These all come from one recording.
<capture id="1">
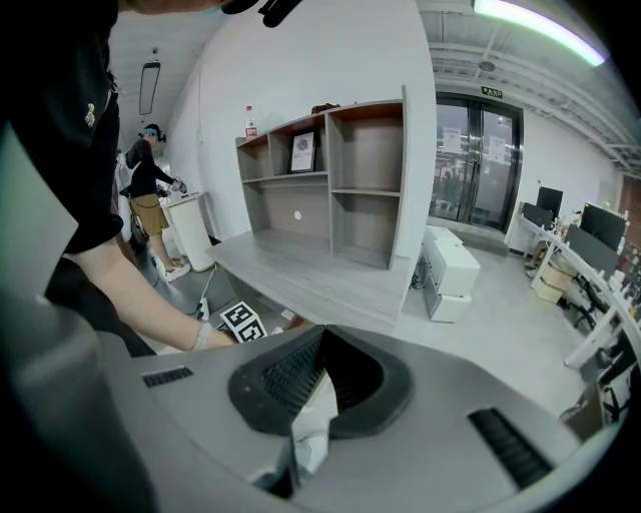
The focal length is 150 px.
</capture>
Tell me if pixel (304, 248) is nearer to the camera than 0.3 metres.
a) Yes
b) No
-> b
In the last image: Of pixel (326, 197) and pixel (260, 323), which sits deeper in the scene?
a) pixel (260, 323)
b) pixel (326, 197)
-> b
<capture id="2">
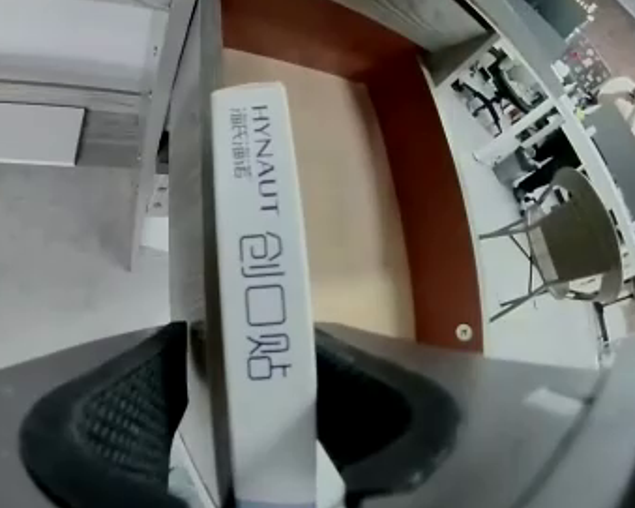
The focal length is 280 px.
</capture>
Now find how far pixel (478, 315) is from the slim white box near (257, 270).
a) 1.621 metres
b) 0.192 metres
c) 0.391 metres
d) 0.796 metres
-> b
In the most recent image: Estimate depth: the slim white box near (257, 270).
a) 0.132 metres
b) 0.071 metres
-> b
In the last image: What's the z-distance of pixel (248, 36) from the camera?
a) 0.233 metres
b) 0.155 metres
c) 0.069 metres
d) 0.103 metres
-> b
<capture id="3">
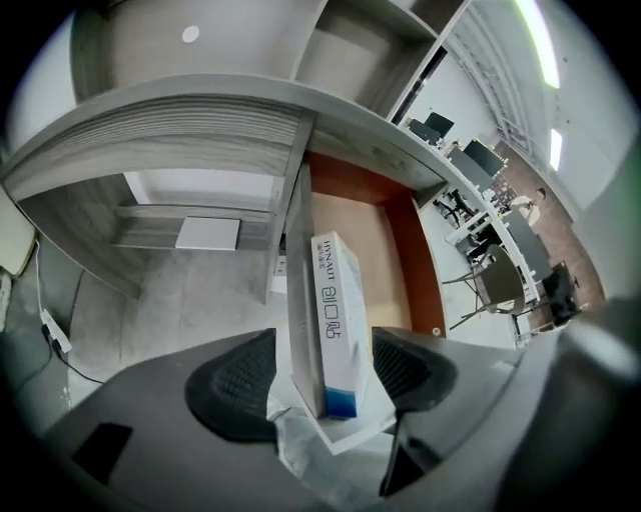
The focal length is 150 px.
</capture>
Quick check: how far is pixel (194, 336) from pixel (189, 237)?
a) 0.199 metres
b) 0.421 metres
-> b
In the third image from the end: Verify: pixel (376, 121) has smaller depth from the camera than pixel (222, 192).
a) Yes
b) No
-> a
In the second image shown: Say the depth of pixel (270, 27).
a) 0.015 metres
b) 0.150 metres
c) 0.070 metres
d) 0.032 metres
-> b
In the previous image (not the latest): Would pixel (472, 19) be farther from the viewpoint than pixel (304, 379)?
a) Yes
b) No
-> a
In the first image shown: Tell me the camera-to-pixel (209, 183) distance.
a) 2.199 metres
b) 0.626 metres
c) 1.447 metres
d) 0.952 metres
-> c
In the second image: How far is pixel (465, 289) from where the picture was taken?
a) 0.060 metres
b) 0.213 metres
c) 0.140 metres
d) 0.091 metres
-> b
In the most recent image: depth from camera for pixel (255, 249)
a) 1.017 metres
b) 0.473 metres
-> b
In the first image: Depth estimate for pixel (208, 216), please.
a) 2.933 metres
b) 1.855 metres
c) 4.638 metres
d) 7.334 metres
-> b
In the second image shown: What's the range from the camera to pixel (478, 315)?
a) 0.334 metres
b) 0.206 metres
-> b
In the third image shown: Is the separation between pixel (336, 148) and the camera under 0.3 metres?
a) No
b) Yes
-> b
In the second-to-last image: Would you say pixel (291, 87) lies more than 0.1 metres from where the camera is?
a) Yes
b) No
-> a
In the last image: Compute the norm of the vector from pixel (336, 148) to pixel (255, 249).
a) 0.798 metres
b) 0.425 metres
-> b
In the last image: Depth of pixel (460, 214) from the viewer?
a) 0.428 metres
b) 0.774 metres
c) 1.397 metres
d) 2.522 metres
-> d
